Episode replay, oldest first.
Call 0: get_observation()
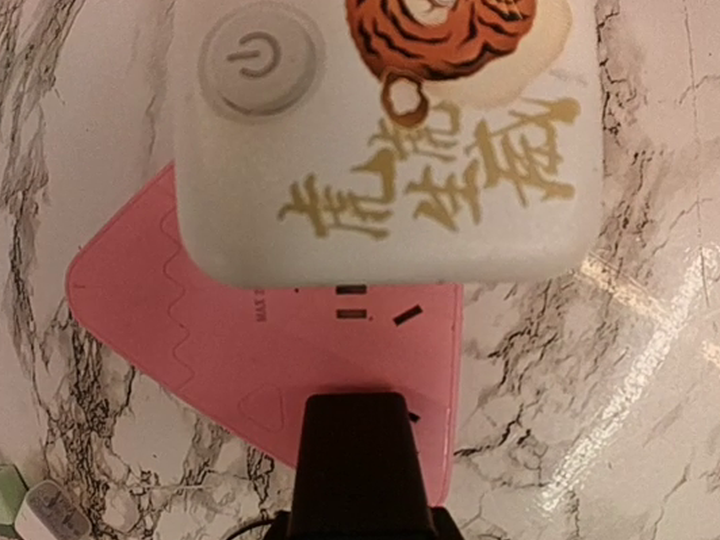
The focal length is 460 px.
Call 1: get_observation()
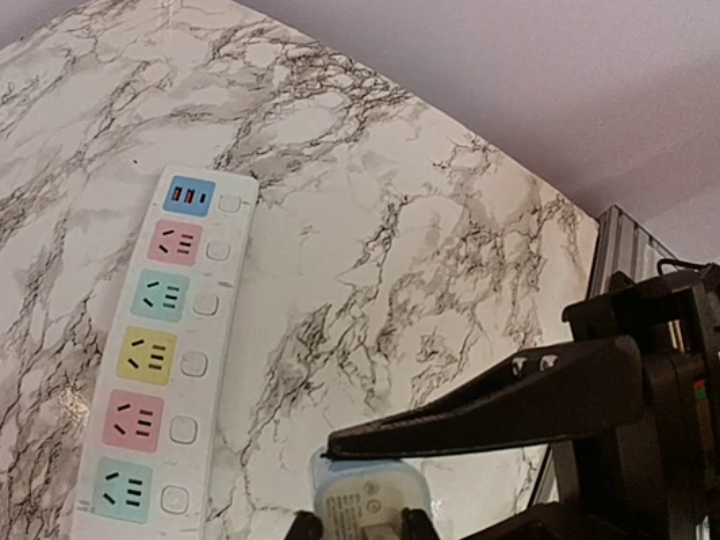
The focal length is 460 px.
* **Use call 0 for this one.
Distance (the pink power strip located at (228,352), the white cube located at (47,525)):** 7.6 inches.
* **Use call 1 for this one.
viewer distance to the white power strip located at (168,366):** 10.2 inches.
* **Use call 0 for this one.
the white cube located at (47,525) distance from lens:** 7.3 inches.
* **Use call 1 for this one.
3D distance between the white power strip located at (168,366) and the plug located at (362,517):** 8.1 inches.
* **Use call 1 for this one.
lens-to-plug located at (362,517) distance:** 3.5 inches.
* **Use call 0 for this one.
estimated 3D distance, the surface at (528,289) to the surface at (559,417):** 1.9 inches.
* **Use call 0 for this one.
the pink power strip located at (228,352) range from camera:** 4.7 inches.
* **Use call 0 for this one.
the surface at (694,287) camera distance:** 4.9 inches.
